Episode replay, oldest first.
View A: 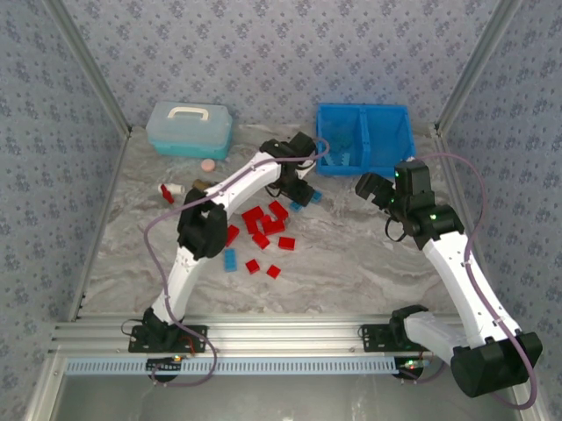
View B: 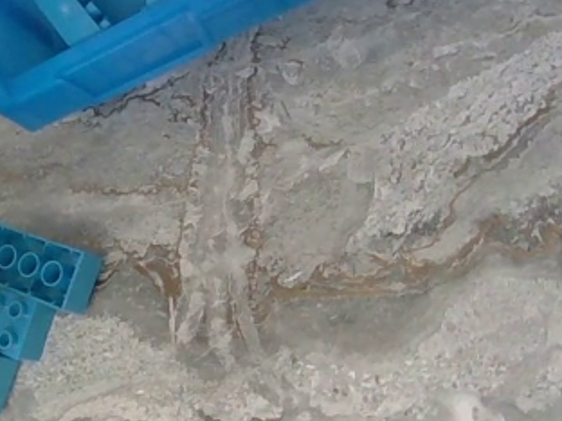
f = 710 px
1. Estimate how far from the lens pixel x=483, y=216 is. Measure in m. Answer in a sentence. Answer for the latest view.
The camera sees pixel x=483, y=216 at a depth of 0.314 meters.
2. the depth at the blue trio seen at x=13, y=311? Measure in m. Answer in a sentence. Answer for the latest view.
From the lens, the blue trio seen at x=13, y=311 is about 0.348 meters away.
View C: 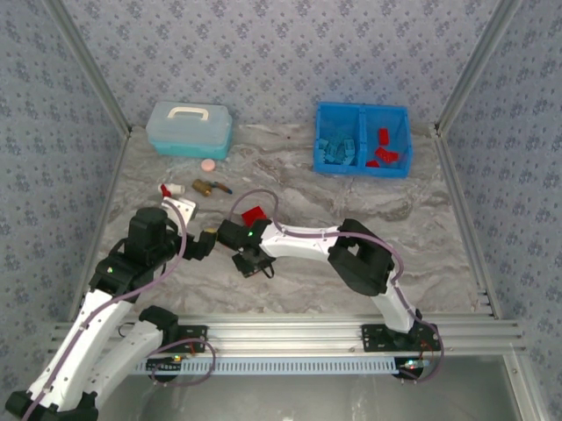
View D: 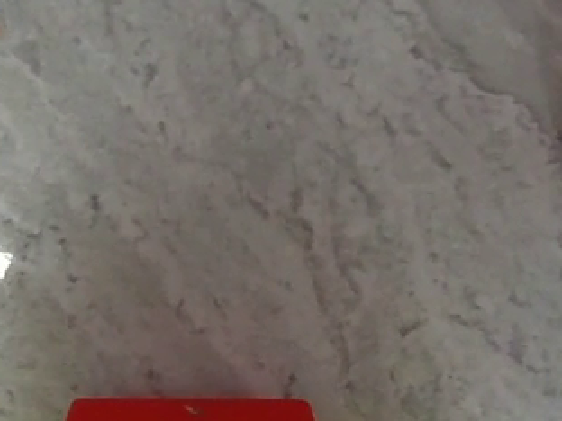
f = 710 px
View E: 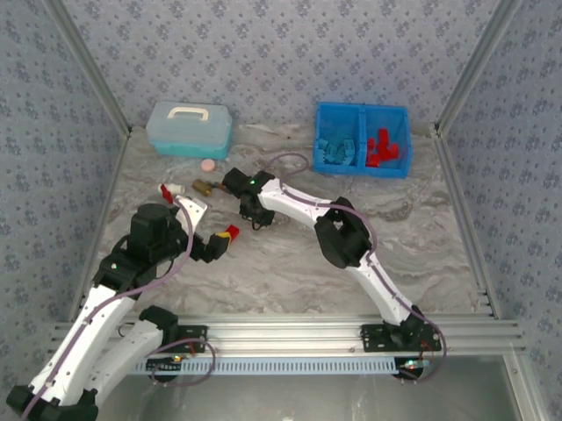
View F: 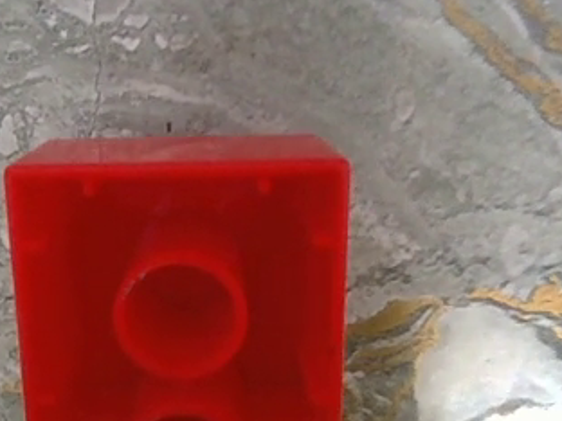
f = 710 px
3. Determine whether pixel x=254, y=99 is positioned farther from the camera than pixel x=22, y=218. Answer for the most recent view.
yep
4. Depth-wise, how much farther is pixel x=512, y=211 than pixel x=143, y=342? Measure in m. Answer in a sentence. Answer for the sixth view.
Depth-wise, pixel x=512, y=211 exceeds pixel x=143, y=342 by 0.029 meters.
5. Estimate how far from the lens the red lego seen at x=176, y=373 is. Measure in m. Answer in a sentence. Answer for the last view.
Relative to the camera, the red lego seen at x=176, y=373 sits at a depth of 0.065 meters.
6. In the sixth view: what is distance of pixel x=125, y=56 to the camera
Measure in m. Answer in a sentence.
The distance between the lens and pixel x=125, y=56 is 0.089 meters.
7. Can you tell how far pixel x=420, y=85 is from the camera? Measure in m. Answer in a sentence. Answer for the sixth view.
Relative to the camera, pixel x=420, y=85 sits at a depth of 0.091 meters.
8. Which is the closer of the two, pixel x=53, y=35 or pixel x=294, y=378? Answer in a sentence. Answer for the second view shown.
Weighing pixel x=53, y=35 against pixel x=294, y=378 for camera distance, the nearer is pixel x=294, y=378.
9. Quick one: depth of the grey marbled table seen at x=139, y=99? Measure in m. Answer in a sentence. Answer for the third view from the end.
The estimated depth of the grey marbled table seen at x=139, y=99 from the camera is 0.086 meters.
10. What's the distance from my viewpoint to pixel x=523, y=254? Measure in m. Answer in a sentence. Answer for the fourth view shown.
The image puts pixel x=523, y=254 at a depth of 0.095 meters.
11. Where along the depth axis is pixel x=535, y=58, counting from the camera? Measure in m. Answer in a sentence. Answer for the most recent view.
Seen from the camera, pixel x=535, y=58 lies at a depth of 0.091 meters.
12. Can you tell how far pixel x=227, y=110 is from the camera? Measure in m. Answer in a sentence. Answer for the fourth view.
Along the camera's viewing axis, pixel x=227, y=110 is 0.087 meters out.
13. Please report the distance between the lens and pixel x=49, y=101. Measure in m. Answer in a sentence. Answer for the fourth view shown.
Pixel x=49, y=101 sits 0.085 meters from the camera.
